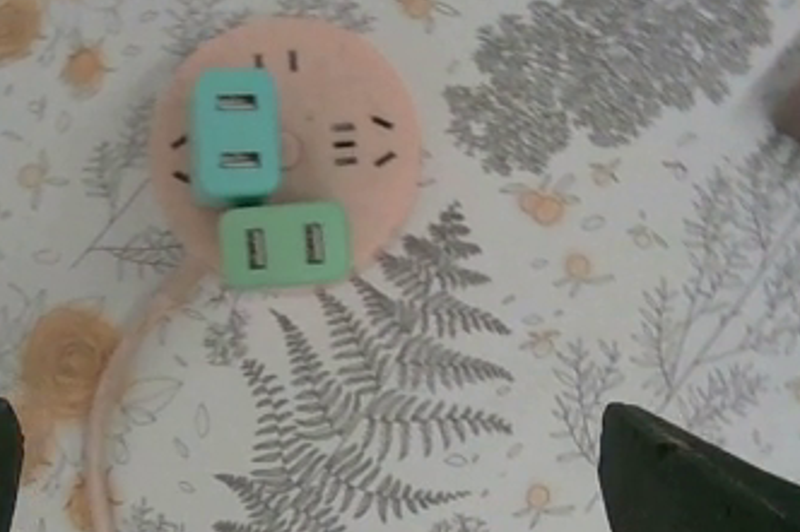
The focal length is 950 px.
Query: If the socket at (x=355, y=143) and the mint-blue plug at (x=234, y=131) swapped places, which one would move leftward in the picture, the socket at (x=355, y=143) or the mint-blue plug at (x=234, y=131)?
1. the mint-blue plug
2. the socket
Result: 2. the socket
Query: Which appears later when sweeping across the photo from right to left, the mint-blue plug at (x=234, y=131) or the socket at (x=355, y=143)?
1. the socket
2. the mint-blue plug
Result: 2. the mint-blue plug
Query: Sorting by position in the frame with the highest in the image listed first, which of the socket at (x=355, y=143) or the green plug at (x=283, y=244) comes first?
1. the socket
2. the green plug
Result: 1. the socket
